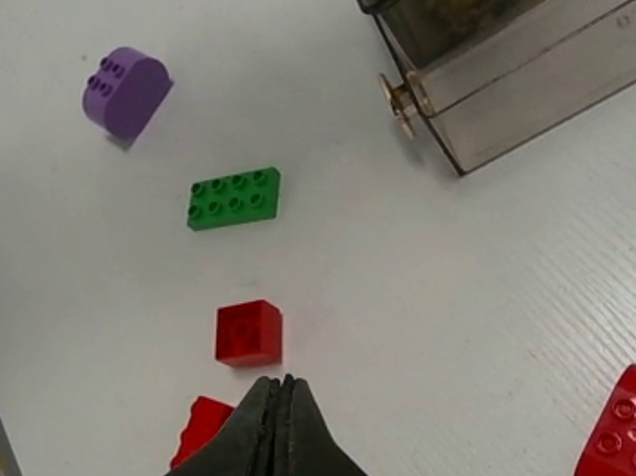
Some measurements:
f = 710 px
Prompt: Looking across the image horizontally, which side of the light purple lego located at (124, 93) are the gripper fingers on?
Response: right

Prompt: To reach the green brick located at (233, 198), which vertical direction in the picture must the red lego located at (629, 451) travel?
Response: up

Prompt: Is my hand over to the left of the red lego located at (629, 451)?
Response: Yes.

Prompt: To reach the green brick located at (233, 198), which is stationary, would the red lego located at (629, 451) move closer to the camera or farther from the camera?
Response: farther

